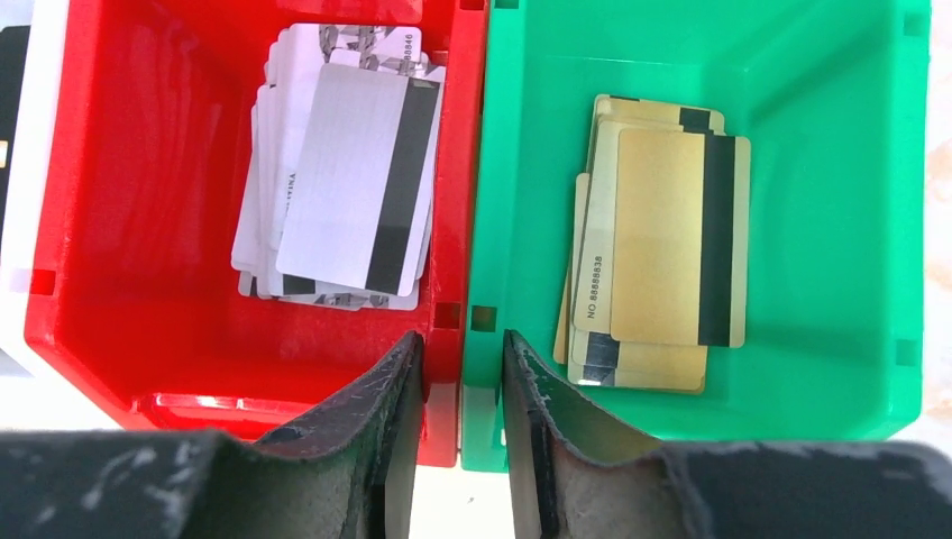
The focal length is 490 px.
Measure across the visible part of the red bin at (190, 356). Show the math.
Real size ≈ 12.1 cm
Edges: (44, 202), (471, 233)
Apparent size = sqrt((471 - 44)^2 + (233 - 202)^2) = 428 px
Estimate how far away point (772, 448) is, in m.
0.033
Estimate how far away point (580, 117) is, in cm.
21.0
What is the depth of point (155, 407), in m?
0.158
